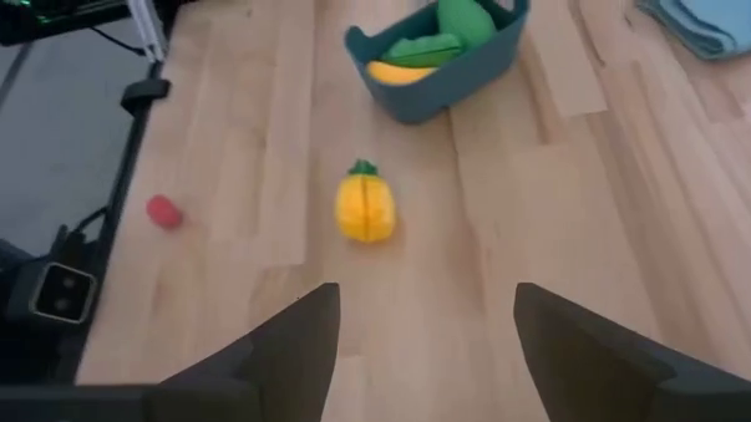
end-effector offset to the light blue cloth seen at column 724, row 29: 27.1 centimeters to the right / 9.4 centimeters up / 28.4 centimeters forward.
